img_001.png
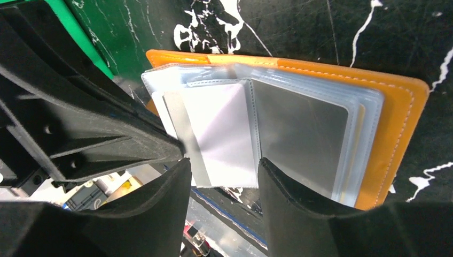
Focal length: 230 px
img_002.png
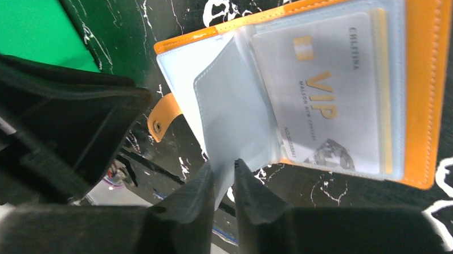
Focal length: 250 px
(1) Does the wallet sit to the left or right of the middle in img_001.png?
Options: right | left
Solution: right
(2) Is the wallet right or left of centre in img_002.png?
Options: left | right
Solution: right
